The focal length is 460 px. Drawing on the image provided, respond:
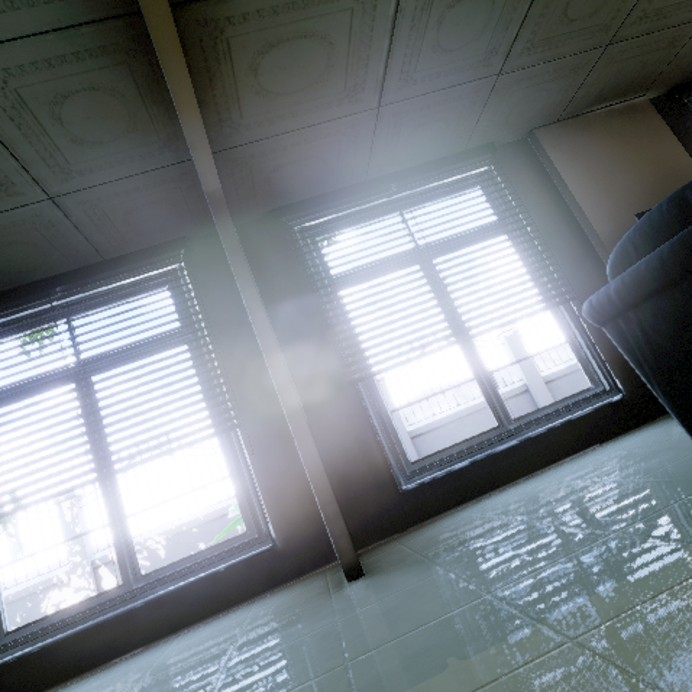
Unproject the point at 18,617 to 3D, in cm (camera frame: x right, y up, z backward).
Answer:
(-598, -494, -833)

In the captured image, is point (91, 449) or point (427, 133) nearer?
point (91, 449)

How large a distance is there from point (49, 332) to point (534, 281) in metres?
16.0

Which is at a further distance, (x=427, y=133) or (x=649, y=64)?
(x=649, y=64)

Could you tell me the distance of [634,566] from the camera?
4.25ft

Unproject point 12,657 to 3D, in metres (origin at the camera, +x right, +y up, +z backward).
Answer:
(-2.13, -1.99, -2.92)

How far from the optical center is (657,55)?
163 inches

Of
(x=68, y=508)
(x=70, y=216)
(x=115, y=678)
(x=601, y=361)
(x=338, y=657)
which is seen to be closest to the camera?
(x=338, y=657)

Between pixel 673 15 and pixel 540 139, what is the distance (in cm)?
123

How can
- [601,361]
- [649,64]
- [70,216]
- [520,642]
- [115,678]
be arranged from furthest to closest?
[649,64] > [601,361] > [70,216] > [115,678] > [520,642]

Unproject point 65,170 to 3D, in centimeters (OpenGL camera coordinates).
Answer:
(-171, 107, -277)

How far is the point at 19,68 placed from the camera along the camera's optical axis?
215cm

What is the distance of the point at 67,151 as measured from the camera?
8.72ft

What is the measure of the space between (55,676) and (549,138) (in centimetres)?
575

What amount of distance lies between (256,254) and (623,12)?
3.30 metres

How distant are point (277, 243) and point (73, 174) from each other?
160cm

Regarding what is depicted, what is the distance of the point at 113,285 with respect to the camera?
373 cm

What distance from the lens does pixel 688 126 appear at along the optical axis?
4718mm

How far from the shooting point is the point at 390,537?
334cm

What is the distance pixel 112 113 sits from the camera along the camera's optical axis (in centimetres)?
255

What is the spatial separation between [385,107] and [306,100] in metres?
0.67

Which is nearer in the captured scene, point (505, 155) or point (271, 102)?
point (271, 102)

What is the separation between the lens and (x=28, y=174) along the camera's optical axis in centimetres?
269
